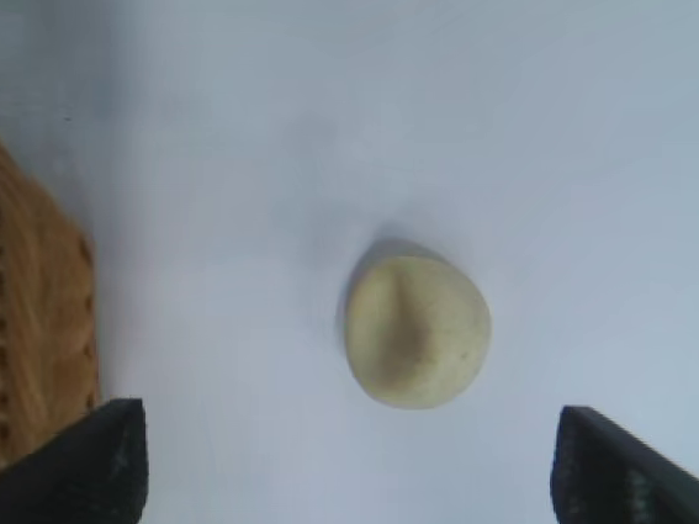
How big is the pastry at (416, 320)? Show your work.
Actual span: about 6.9 cm
Edges: (377, 400), (447, 260)
Span in pixels = sqrt((447 - 377)^2 + (400 - 260)^2) = 157 px
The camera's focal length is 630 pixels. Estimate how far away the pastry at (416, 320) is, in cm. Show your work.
Distance from the camera = focal length * actual span / span in pixels = 630 * 6.9 / 157 = 27.7 cm
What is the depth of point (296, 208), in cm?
28.0
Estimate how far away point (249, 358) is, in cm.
29.0
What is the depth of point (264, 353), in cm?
28.9
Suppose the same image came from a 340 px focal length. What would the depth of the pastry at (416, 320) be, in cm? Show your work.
Distance from the camera = focal length * actual span / span in pixels = 340 * 6.9 / 157 = 14.9 cm
